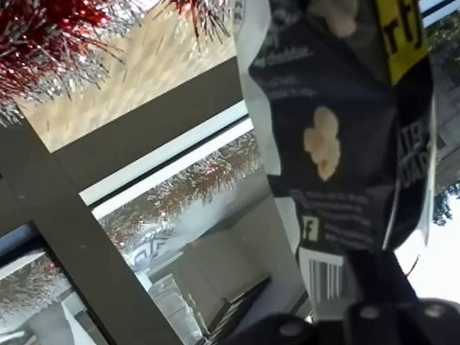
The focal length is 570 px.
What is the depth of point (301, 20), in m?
0.14
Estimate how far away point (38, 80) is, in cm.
34.0
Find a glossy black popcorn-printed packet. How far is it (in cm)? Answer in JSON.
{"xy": [329, 29], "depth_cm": 13.8}
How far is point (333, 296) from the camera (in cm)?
16.8
